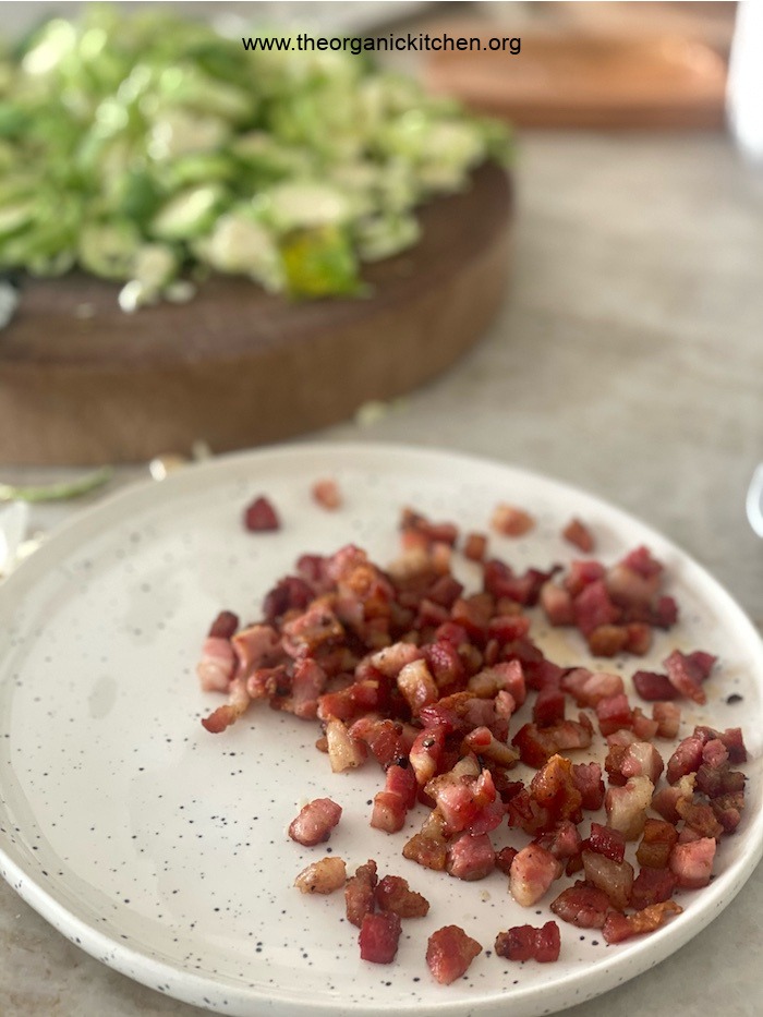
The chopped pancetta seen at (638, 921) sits 0.447 m from the camera.
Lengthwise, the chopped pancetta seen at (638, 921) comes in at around 0.021 m.
